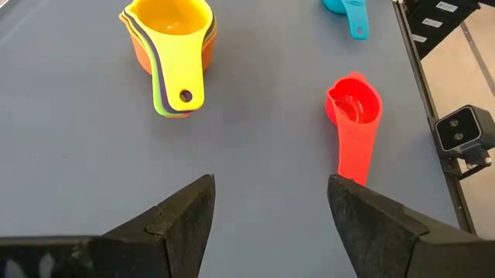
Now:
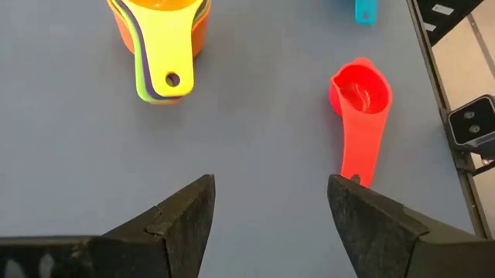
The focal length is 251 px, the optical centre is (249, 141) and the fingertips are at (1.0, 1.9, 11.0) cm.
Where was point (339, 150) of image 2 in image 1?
[335, 156]
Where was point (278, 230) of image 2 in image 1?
[280, 230]
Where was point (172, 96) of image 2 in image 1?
[185, 110]
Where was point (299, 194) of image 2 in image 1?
[299, 197]
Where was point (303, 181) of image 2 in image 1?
[302, 184]
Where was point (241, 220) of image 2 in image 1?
[244, 220]
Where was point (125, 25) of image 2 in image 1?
[142, 47]
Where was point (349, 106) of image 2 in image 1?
[343, 117]
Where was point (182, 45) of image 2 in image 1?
[193, 65]
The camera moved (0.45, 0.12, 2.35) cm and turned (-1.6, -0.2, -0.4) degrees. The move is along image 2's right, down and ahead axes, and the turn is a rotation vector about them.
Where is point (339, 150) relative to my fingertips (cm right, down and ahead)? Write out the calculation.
Match in image 1: (335, 156)
Lens distortion: small
Corrected for the turn = (335, 156) rotated by (1.6, 0.2, 0.4) degrees = (336, 150)
Shift in x = 336 - 339 = -3 px, too small to triangulate
Depth by eye ≈ 25.6 cm
Right of the camera = (x - centre x) * depth / focal length = (339 - 249) * 25.6 / 251 = 9.2 cm
Down from the camera = (y - centre y) * depth / focal length = (150 - 141) * 25.6 / 251 = 0.9 cm
Offset = (right, down, depth) - fingertips = (9.2, 0.9, 25.6) - (1.0, 1.9, 11.0) = (8.2, -1.0, 14.6) cm
Between the fingers? no
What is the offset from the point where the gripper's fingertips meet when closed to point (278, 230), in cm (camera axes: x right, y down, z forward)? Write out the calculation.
Match in image 1: (280, 230)
Lens distortion: small
Corrected for the turn = (280, 230) rotated by (1.6, 0.2, 0.4) degrees = (280, 222)
Shift in y = 222 - 230 = -8 px, too small to triangulate
Depth by eye ≈ 20.6 cm
Right of the camera = (x - centre x) * depth / focal length = (278 - 249) * 20.6 / 251 = 2.4 cm
Down from the camera = (y - centre y) * depth / focal length = (230 - 141) * 20.6 / 251 = 7.3 cm
Offset = (right, down, depth) - fingertips = (2.4, 7.3, 20.6) - (1.0, 1.9, 11.0) = (1.4, 5.4, 9.6) cm
Between the fingers? no
